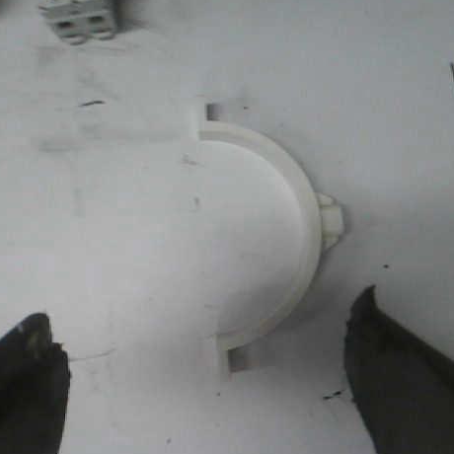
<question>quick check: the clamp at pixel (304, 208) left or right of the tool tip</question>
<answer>right</answer>
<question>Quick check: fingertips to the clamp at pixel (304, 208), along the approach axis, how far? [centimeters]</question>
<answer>15.8</answer>
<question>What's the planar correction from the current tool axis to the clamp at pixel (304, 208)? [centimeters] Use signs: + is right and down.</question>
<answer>[5.8, 2.3]</answer>
